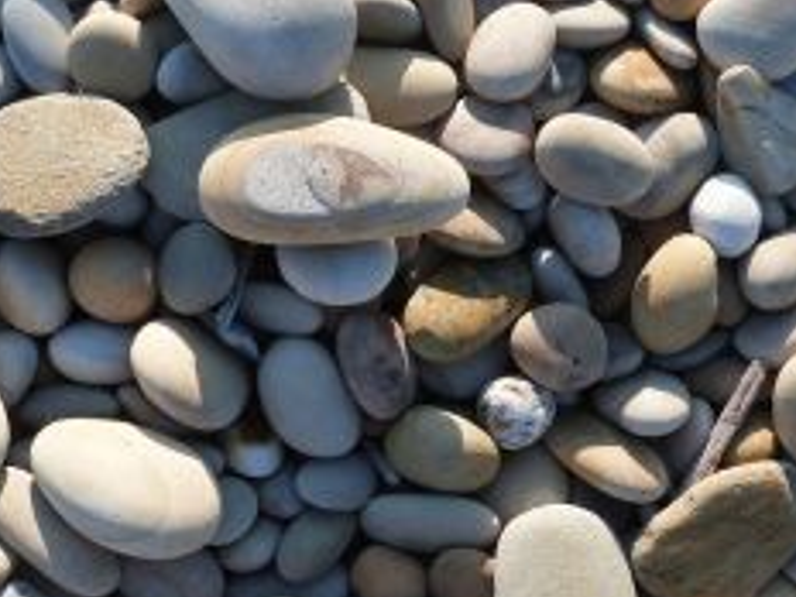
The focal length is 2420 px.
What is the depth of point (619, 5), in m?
0.786
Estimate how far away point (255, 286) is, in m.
0.746
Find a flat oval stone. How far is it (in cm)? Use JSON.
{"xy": [327, 183], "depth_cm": 71.0}
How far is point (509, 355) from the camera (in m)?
0.755
